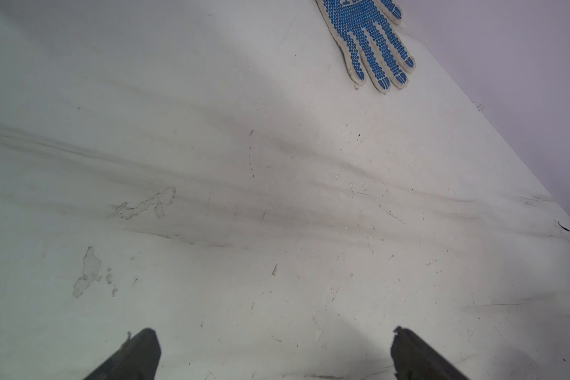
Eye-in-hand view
Query: In the gripper's own coordinates, how far up or down is the blue glove from its approach axis in cm?
Result: 14.9 cm up
Query: Tell me the along-axis distance from the gripper's tips to the blue glove. Give it in cm.
Result: About 30.9 cm
